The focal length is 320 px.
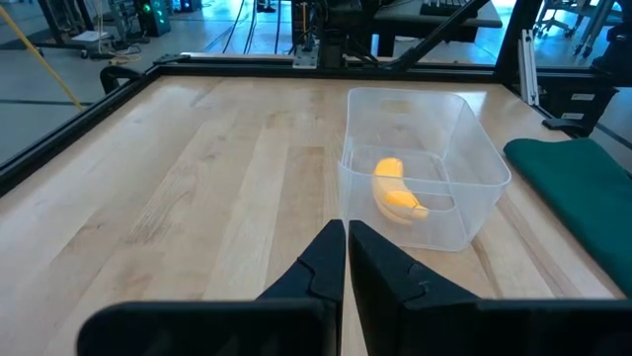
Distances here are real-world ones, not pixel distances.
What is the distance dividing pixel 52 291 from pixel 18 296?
23 mm

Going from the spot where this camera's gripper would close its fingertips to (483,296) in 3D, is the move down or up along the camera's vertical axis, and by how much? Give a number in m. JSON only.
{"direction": "down", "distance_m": 0.073}

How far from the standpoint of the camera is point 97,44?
351.3 centimetres

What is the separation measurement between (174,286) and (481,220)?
0.258 meters

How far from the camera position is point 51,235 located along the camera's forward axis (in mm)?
295

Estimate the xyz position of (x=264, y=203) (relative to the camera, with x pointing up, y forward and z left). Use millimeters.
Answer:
(-24, 340, 58)

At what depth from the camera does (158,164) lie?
15.62 inches

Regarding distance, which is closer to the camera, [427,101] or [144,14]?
[427,101]

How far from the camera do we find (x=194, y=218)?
31.9 cm

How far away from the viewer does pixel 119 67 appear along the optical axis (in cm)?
58.9

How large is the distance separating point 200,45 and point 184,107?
356.9 centimetres

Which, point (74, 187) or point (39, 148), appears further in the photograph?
point (39, 148)

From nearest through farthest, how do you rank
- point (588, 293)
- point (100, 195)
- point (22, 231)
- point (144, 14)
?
point (588, 293) → point (22, 231) → point (100, 195) → point (144, 14)

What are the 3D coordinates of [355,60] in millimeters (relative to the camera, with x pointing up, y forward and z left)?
(267, 710, -83)

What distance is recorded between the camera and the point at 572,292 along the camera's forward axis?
0.256 metres

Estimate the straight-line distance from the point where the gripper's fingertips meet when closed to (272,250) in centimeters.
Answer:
19.0

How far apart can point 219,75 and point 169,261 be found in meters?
0.496

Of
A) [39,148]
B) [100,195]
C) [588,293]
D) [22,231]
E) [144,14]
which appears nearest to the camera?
[588,293]

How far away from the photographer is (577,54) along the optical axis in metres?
3.411

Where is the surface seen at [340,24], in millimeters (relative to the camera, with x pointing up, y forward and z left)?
(299, 607, -41)

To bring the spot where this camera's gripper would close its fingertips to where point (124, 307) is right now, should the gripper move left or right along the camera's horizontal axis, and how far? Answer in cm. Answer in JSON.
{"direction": "left", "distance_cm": 3.1}

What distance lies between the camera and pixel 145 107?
1.755 feet

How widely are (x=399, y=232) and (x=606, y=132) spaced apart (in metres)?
2.888

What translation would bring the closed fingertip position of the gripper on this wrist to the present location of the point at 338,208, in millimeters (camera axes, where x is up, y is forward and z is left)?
(-9, 227, -10)

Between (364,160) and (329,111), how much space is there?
0.515 feet

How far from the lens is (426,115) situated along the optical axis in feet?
1.353

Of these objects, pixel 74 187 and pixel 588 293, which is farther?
pixel 74 187
